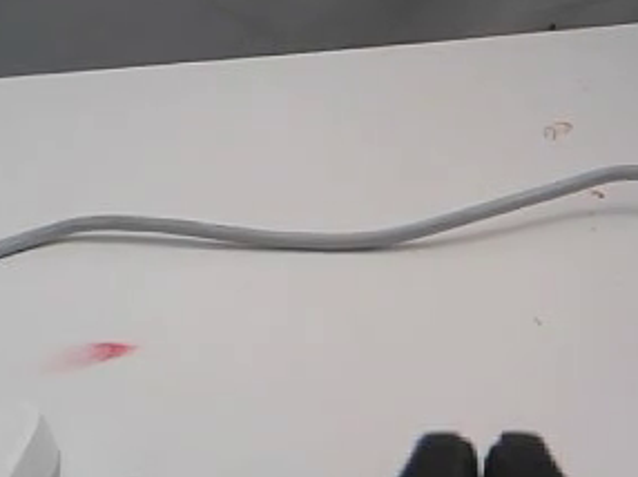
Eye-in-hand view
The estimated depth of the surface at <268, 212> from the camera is 0.529 metres.
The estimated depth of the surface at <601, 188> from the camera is 0.503 metres.
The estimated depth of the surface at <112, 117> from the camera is 0.644 metres.
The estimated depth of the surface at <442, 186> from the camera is 0.527 metres.
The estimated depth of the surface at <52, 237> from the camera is 0.539 metres.
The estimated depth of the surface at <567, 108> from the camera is 0.576 metres.
